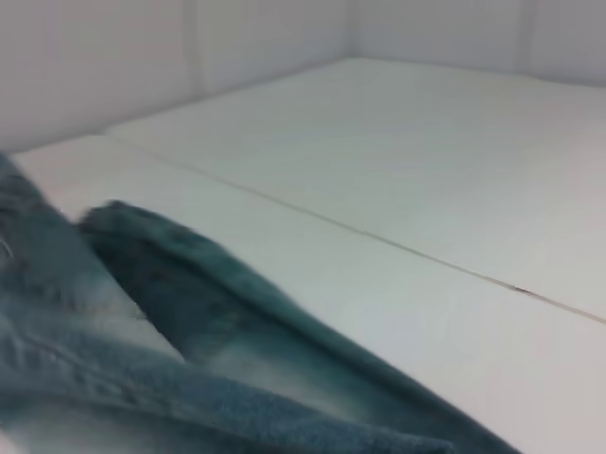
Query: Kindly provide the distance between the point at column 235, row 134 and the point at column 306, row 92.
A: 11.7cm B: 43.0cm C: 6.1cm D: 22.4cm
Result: D: 22.4cm
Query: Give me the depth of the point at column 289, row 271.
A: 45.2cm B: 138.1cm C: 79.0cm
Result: A: 45.2cm
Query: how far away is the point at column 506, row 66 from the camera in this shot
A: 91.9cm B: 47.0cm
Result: A: 91.9cm
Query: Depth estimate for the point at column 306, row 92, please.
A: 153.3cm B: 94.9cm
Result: B: 94.9cm
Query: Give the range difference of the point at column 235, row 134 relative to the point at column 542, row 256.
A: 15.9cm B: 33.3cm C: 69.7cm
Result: B: 33.3cm
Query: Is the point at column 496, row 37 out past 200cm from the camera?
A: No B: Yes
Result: A: No
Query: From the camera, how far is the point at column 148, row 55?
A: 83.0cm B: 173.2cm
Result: A: 83.0cm
